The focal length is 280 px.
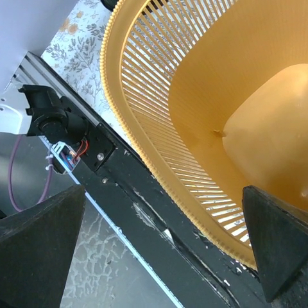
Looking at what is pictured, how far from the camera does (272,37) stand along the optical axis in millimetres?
353

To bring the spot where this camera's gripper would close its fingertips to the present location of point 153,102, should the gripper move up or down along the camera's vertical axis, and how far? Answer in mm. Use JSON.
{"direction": "up", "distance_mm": 68}

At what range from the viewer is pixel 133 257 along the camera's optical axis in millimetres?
499

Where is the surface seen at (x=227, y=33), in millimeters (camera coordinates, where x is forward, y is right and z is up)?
(311, 83, 136)

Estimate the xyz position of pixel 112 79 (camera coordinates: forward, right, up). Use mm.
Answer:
(214, -31, 57)

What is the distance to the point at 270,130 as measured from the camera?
43.1 cm

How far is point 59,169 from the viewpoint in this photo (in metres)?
0.619

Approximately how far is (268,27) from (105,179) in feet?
1.257

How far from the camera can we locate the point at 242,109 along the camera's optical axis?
0.457 metres

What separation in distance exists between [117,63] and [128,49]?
0.100 feet

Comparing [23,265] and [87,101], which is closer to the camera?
[23,265]

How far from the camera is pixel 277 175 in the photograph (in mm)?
416

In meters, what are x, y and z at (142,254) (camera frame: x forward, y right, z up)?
(0.491, -0.020, -0.178)

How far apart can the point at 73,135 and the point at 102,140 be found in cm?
5.6

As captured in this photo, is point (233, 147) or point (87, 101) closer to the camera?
point (233, 147)

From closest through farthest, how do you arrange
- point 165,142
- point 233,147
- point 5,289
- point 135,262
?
1. point 5,289
2. point 165,142
3. point 233,147
4. point 135,262

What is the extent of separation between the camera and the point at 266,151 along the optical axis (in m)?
0.429

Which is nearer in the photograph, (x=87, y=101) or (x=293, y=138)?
(x=293, y=138)

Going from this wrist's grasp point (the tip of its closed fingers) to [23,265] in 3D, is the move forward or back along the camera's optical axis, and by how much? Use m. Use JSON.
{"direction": "back", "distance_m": 0.063}

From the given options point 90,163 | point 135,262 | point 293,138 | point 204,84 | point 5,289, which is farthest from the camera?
point 90,163

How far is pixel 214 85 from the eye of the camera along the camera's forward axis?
365 millimetres

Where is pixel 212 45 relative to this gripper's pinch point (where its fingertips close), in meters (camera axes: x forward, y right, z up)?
(0.161, 0.060, 0.142)

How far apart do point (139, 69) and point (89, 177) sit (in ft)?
1.224

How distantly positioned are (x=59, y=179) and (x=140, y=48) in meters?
0.447

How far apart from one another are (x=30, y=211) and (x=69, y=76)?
608mm

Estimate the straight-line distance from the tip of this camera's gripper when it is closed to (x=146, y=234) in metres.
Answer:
0.367

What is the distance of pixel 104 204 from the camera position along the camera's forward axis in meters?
0.546
